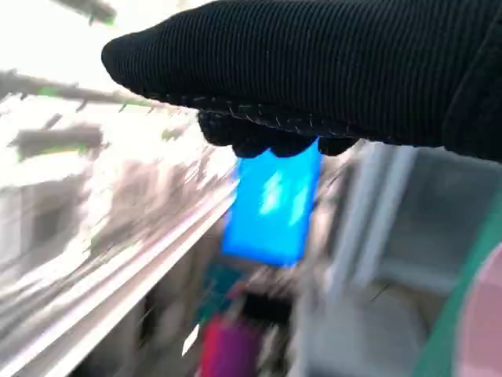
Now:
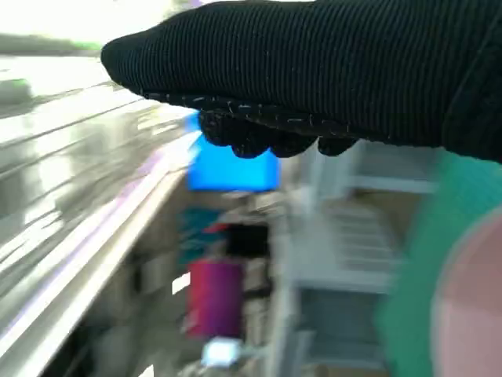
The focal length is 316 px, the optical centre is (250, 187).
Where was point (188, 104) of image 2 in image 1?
on the gripper
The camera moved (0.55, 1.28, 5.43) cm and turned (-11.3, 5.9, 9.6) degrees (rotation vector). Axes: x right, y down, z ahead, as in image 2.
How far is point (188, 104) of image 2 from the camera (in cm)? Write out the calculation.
Match in image 1: it moves with the camera, so can't triangulate
Depth by eye: about 7.2 cm
